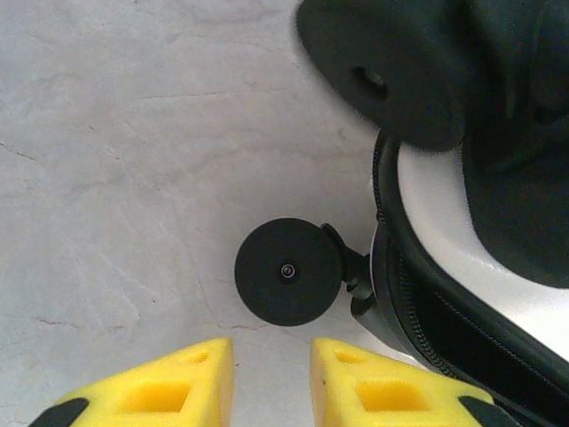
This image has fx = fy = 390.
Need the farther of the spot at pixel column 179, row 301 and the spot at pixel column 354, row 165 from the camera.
That's the spot at pixel column 354, row 165.
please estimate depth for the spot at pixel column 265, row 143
Maybe 269mm.
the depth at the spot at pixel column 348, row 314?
Approximately 251mm.
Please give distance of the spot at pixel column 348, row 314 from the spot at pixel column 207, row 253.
approx 98mm
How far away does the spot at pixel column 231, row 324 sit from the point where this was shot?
It's 235mm away.
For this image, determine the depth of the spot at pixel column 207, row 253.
That's 243mm.
